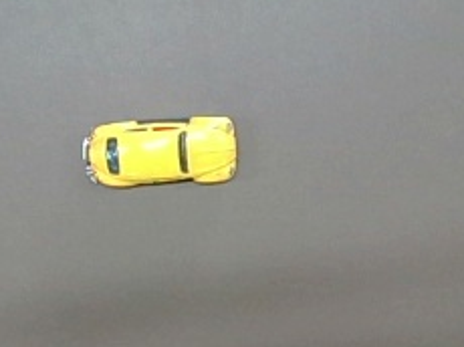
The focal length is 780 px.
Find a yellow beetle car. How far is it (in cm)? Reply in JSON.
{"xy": [158, 154], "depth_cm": 55.4}
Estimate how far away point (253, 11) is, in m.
0.564
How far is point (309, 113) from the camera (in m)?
0.577
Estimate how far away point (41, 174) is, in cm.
58.1
